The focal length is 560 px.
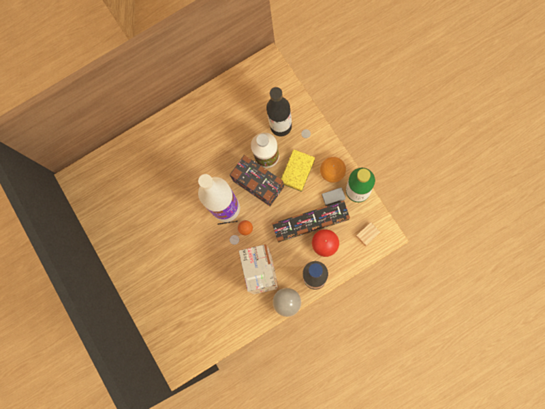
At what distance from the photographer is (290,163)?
1.488 metres

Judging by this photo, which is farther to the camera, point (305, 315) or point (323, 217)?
point (305, 315)

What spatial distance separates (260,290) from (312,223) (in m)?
0.218

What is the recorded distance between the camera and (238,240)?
1.480 m

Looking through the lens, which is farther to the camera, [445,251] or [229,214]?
[445,251]

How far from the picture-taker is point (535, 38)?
2300mm

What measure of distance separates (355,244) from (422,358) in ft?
2.774

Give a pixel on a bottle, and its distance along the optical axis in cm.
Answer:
[315,275], 122.2 cm

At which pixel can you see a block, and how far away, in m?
(333, 196), 1.470 m

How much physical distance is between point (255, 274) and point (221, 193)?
0.206 metres

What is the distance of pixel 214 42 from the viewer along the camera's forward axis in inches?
56.72

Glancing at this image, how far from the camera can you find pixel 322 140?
152.2cm

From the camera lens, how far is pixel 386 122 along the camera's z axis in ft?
7.450

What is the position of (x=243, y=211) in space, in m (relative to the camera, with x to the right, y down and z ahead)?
(-0.077, 0.019, 1.497)

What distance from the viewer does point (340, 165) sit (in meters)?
1.444

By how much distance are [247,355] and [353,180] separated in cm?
103.2

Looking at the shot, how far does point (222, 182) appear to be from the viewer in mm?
1304

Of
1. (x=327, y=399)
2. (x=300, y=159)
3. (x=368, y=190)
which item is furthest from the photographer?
(x=327, y=399)

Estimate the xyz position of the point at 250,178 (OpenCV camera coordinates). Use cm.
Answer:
(-5.7, -6.7, 143.7)
